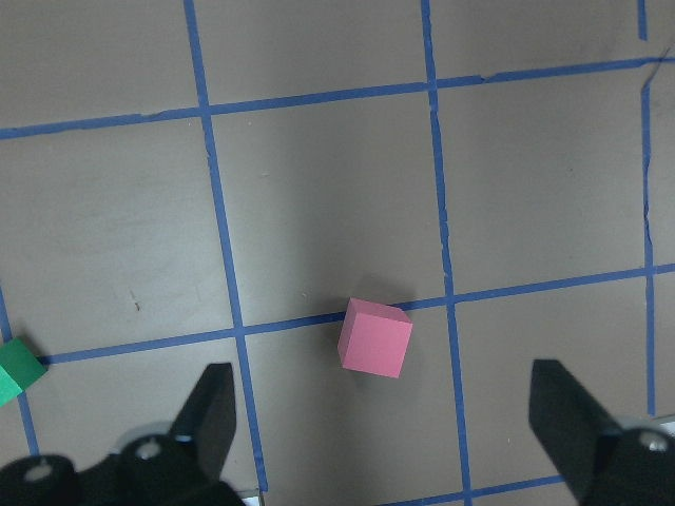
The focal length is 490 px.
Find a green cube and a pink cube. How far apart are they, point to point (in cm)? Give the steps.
Green cube: at (22, 369), depth ≈ 49.5 cm
Pink cube: at (375, 329), depth ≈ 48.8 cm
Difference across the image ≈ 35.8 cm
Depth difference = 49.5 − 48.8 = 0.7 cm
Total distance = √(difference across the image² + depth difference²) = √(35.8² + 0.7²) = 35.8 cm
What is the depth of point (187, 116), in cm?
49.8
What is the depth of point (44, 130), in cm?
48.5
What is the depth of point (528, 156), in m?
0.541
